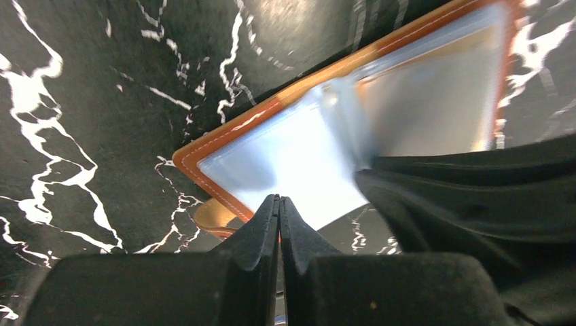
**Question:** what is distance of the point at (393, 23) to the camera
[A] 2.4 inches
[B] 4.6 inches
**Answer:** B

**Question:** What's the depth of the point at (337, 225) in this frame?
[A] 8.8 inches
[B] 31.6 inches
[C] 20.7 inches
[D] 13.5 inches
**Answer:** A

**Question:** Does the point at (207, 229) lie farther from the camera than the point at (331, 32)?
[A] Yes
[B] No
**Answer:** A

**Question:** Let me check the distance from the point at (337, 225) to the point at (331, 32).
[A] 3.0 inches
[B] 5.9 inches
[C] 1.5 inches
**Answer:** B

